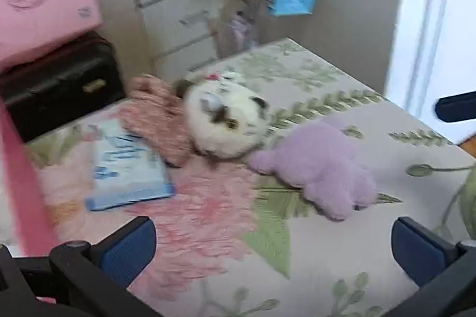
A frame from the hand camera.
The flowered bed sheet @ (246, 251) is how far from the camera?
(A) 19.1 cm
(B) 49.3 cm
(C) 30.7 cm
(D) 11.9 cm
C
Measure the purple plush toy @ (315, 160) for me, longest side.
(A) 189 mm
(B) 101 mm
B
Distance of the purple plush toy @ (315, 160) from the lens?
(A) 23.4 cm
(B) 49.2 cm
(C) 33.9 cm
C
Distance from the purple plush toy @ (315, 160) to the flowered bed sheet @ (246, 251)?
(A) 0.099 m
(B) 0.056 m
A
